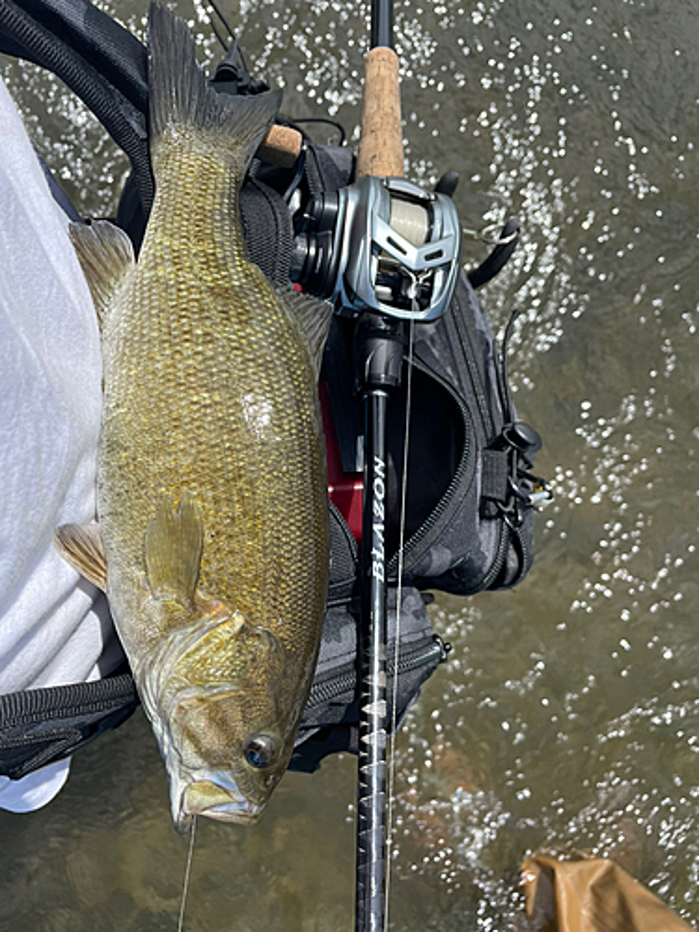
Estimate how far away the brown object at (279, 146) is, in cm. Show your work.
Edge pixels: (288, 126), (272, 165)
Actual span ~ 2.3 cm
Apparent span = sqrt((288 - 272)**2 + (165 - 126)**2) = 42 px
Focal length ~ 820 px
Distance from the camera = focal length * actual span / apparent span = 820 * 2.3 / 42 = 44.9 cm
